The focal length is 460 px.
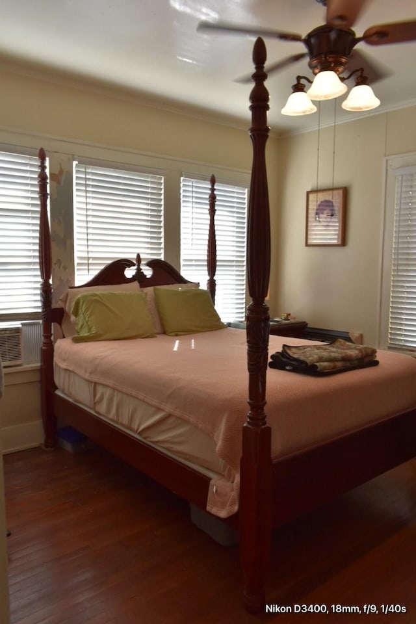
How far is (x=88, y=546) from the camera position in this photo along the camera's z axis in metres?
2.14

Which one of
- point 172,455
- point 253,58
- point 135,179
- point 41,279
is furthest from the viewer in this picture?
point 135,179

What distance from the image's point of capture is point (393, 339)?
3928mm

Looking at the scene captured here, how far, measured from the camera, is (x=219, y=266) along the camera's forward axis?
448 cm

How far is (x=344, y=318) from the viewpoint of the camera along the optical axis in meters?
4.32

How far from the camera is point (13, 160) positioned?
3.20m

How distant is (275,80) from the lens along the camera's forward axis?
3359 millimetres

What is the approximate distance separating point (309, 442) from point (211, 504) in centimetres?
47

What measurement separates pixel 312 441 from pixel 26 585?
1.31 meters

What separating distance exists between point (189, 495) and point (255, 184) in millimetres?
1315

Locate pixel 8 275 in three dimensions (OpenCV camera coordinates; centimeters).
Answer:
(-139, -25, 322)

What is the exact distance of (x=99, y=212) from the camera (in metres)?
3.64

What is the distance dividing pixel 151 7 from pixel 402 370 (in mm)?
2307

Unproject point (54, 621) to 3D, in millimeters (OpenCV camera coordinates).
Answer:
(-560, 1129, 1688)

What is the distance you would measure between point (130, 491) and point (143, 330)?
108 cm

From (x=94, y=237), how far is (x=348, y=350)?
216 cm

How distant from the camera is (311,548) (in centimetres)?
213

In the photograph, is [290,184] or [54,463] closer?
[54,463]

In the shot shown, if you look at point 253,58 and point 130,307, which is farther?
point 130,307

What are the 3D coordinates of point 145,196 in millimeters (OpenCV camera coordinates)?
(-522, -970, 3895)

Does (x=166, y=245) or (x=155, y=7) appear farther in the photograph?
(x=166, y=245)

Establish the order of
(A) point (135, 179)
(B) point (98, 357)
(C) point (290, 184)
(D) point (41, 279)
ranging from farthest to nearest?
(C) point (290, 184) > (A) point (135, 179) > (D) point (41, 279) > (B) point (98, 357)

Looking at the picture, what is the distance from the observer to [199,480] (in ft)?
6.31
